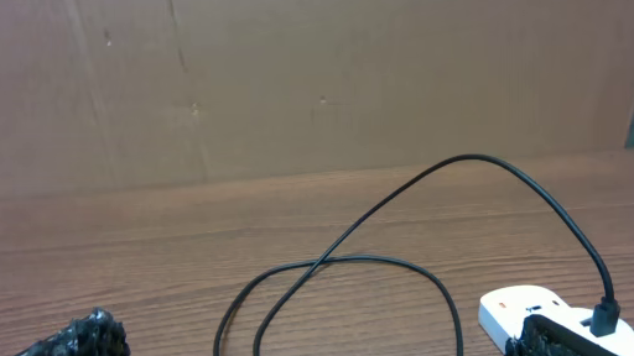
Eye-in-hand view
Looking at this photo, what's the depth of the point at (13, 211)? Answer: 61.1 centimeters
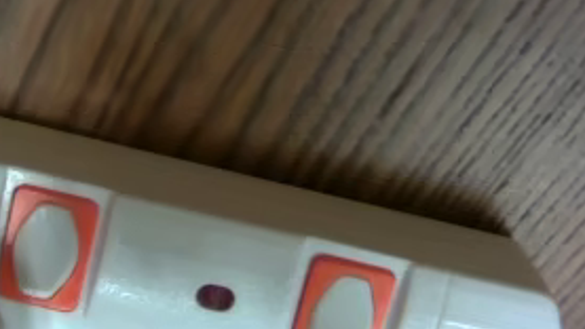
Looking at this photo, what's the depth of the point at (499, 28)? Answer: 13.2 centimeters
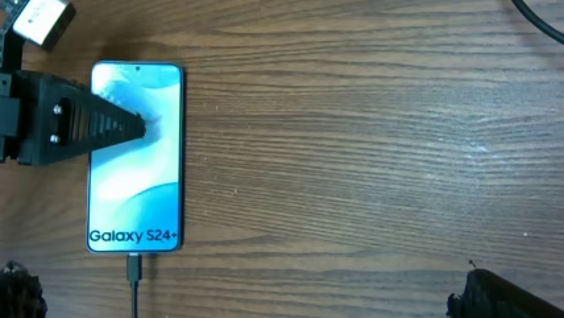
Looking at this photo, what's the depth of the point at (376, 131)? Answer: 29.5 centimeters
